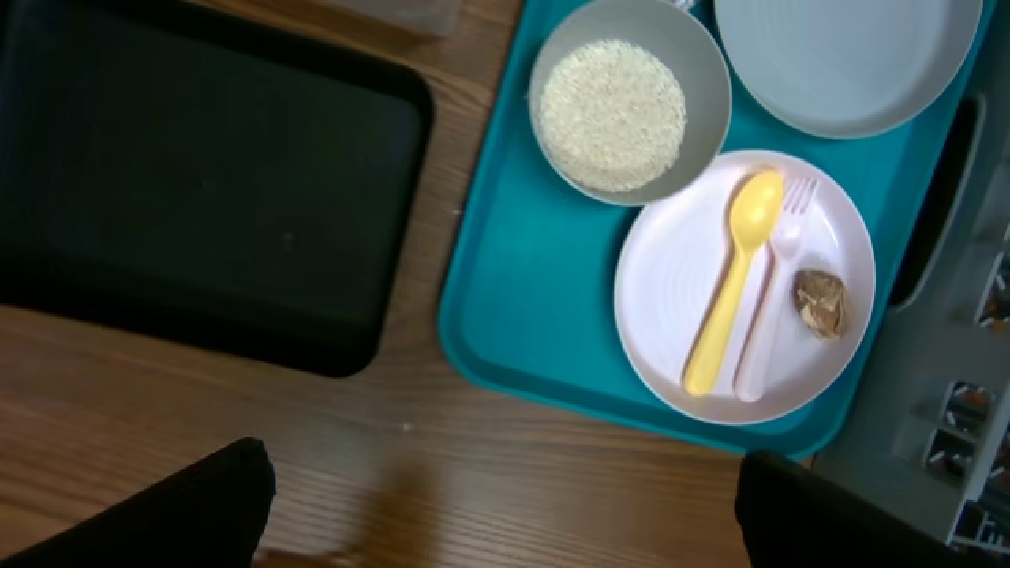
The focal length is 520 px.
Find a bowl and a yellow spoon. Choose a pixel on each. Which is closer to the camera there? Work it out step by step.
Bowl: pixel (647, 22), depth ~ 30.5 cm
Yellow spoon: pixel (755, 210), depth ~ 34.3 cm
Comparison: 30.5 < 34.3
Closer: bowl
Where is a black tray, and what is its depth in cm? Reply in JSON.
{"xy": [215, 139], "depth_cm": 31.9}
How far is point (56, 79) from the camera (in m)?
0.307
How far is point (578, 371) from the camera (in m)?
0.358
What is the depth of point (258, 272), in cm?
33.0
